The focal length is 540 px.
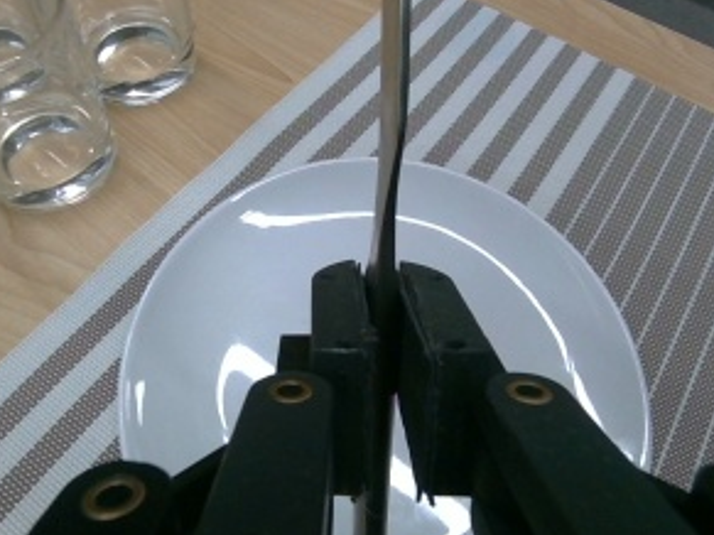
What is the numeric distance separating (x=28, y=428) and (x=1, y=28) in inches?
6.94

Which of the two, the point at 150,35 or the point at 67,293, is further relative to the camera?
the point at 150,35

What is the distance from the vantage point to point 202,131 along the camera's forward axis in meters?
0.27

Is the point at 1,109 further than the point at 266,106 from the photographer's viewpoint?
No

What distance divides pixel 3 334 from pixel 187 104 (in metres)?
0.15

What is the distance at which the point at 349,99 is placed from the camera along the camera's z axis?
293 millimetres

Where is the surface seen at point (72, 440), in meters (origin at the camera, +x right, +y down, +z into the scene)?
(-0.109, 0.066, 0.197)

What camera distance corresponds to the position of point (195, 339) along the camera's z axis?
0.21 meters

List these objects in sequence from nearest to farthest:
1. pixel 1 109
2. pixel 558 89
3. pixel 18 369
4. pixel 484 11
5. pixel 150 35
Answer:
pixel 1 109 → pixel 18 369 → pixel 150 35 → pixel 558 89 → pixel 484 11

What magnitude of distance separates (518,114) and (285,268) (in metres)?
0.16

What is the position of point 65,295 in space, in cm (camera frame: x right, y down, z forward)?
(-12.7, 1.2, 22.5)

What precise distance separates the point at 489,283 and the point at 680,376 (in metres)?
0.09

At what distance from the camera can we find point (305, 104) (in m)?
0.29

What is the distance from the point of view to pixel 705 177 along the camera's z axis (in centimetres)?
29.0

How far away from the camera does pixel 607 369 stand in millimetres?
218

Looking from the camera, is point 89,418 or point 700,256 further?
point 700,256

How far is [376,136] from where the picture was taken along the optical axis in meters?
0.28

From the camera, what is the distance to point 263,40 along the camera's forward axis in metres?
0.31

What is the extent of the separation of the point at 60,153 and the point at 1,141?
0.02m

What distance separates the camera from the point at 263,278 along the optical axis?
23.0 centimetres

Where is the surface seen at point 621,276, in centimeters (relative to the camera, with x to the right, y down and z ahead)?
(12.4, 0.4, 25.6)

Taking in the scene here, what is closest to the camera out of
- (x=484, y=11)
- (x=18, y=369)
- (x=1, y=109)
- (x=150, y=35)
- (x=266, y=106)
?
(x=1, y=109)

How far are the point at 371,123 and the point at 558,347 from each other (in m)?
0.15
